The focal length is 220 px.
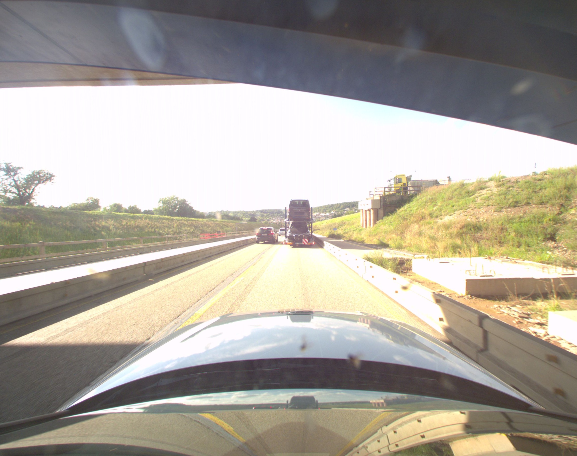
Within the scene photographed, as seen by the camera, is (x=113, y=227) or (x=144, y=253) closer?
(x=144, y=253)

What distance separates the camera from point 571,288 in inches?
249

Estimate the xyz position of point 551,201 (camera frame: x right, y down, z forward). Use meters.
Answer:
(15.93, -1.54, 13.25)

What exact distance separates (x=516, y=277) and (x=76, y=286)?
1136 cm

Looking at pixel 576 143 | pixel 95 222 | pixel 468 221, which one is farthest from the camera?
pixel 95 222

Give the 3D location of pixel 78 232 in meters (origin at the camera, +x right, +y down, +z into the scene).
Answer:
(-42.68, 1.12, 43.04)

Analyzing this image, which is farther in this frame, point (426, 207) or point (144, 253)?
point (426, 207)

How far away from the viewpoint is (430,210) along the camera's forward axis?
19.7 m

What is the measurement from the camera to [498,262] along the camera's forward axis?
8096 mm

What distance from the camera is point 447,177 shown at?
3180cm

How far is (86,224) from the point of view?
1918 inches

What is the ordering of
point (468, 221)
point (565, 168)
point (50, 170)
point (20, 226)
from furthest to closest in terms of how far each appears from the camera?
1. point (50, 170)
2. point (20, 226)
3. point (565, 168)
4. point (468, 221)

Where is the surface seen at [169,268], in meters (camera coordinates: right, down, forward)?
(-4.54, 1.51, 7.99)

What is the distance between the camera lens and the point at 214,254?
12.5 m

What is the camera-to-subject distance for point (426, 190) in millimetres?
28164

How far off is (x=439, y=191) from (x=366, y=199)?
439 inches

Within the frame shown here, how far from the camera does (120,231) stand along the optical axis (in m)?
54.6

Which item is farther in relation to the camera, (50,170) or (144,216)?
(144,216)

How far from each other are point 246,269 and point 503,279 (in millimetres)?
8057

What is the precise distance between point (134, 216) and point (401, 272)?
3203 inches

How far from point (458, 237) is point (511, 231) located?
2528mm

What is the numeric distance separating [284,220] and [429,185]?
923 inches

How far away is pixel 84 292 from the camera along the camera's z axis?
190 inches
